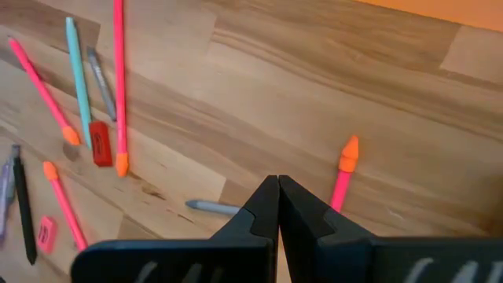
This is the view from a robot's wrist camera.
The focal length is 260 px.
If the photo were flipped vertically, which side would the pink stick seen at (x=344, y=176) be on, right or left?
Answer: right
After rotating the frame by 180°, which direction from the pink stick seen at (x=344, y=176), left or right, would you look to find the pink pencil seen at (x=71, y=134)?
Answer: right
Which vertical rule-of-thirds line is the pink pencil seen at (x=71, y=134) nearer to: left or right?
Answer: left
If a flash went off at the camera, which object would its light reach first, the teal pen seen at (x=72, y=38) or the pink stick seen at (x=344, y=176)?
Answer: the pink stick
